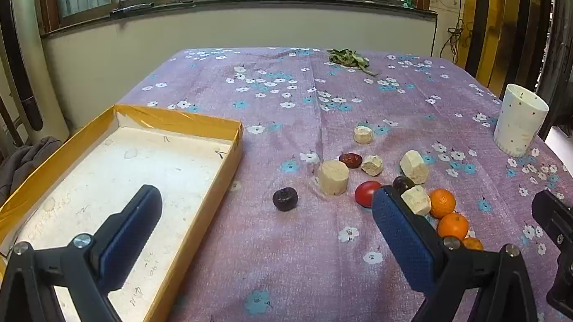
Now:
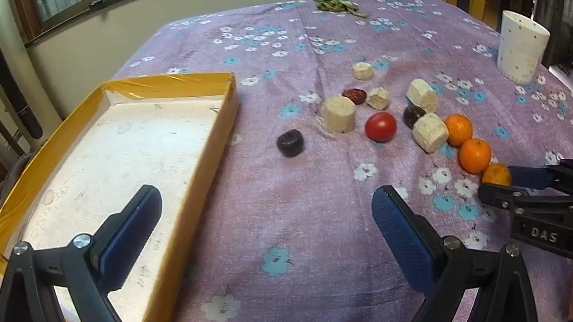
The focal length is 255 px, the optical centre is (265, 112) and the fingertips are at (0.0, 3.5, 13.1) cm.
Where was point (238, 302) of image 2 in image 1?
out of view
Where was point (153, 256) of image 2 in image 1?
[148, 281]
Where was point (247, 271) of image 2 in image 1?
[231, 307]
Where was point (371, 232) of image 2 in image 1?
[345, 288]
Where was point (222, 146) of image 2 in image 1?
[223, 192]
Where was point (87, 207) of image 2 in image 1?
[88, 223]
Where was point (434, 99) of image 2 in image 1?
[425, 171]
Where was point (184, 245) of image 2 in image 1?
[179, 277]
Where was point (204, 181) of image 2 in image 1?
[203, 222]
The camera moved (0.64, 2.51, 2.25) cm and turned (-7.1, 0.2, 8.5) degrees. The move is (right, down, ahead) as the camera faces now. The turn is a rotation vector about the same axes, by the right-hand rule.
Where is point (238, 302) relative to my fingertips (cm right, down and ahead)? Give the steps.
Match in image 1: out of view, so can't triangulate
Depth ~ 13.8 cm
Right of the camera ~ -1.8 cm
Down from the camera ~ 12.9 cm
Offset = (right, down, depth) - fingertips = (-1.8, 12.9, 13.8) - (0.0, 3.5, 13.1) = (-1.8, 9.4, 0.7) cm
Between the fingers? no
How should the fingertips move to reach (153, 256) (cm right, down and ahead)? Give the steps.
Match in image 1: (148, 281)
Lens distortion: too large to triangulate
Depth ~ 16.8 cm
Right of the camera ~ -9.0 cm
Down from the camera ~ 11.6 cm
Offset = (right, down, depth) - fingertips = (-9.0, 11.6, 16.8) - (0.0, 3.5, 13.1) = (-9.0, 8.1, 3.7) cm
Between the fingers? no
